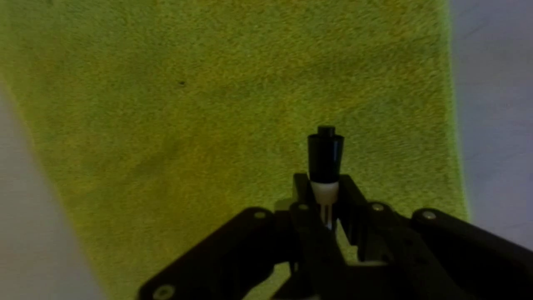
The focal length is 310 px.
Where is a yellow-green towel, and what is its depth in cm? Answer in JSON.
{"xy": [175, 92], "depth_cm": 21.1}
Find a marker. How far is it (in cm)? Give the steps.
Position in the image: (325, 142)
Edges: (309, 175), (338, 178)
Size in pixels = √((338 − 309)² + (178 − 175)²) = 29 px
Real size ≈ 1.5 cm
Depth = focal length × real size / size in pixels = 310 × 1.5 / 29 = 16.0 cm
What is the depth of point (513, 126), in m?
0.171
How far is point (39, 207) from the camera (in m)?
0.287
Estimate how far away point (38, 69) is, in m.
0.231
